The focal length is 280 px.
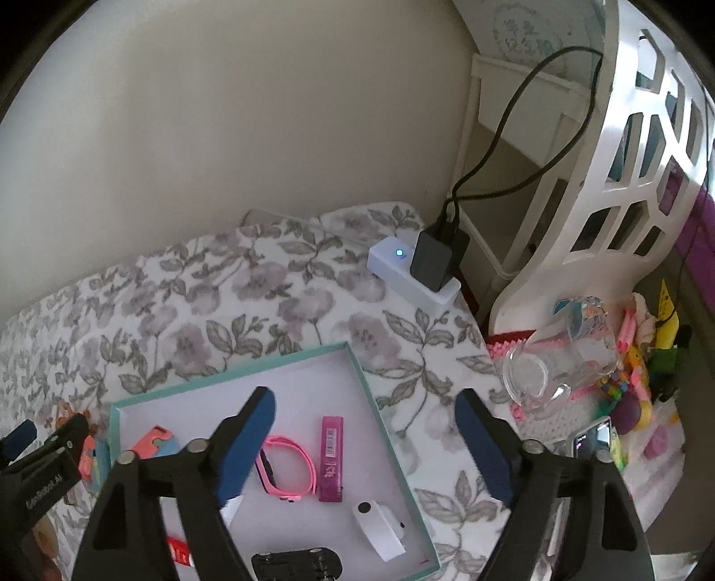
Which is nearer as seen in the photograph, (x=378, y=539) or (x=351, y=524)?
(x=378, y=539)

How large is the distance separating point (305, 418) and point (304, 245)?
0.24 m

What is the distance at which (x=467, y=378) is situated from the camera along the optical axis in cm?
26.8

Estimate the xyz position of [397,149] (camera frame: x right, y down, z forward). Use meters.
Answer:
(0.057, -0.270, 0.390)

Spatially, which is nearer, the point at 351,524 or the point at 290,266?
the point at 351,524

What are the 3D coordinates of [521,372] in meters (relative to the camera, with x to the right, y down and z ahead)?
(0.180, 0.065, 0.270)

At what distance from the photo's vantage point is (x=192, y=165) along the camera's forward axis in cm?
31.8

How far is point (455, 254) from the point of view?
0.813 ft

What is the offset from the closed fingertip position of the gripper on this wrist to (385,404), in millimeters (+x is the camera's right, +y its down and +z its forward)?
(21, 49, 124)

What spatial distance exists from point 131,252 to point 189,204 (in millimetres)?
171

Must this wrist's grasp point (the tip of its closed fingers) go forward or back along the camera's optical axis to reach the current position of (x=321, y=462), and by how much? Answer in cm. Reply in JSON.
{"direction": "forward", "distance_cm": 7.9}

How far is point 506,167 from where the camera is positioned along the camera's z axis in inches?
16.35

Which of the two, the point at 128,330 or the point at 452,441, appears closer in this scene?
the point at 452,441

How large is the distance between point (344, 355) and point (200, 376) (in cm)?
16.1

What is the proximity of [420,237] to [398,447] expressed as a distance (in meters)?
0.20

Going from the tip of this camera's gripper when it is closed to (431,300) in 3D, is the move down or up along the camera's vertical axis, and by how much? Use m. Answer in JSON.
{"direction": "up", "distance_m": 0.053}

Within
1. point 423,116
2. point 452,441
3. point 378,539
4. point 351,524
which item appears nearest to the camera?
point 378,539

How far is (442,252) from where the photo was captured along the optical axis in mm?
250

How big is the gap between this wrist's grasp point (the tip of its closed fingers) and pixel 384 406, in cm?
13.4

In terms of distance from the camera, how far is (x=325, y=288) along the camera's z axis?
32.8 centimetres

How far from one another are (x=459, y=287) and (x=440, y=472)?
0.658ft

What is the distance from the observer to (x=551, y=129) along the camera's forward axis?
0.623 ft

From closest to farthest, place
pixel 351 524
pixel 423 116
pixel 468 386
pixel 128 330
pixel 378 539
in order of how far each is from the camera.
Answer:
pixel 378 539 < pixel 351 524 < pixel 468 386 < pixel 128 330 < pixel 423 116

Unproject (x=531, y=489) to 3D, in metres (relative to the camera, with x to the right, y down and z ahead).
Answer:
(0.042, 0.044, 0.049)

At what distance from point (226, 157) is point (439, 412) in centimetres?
44.2

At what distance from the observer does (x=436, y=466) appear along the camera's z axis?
0.716ft

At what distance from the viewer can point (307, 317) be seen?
305 millimetres
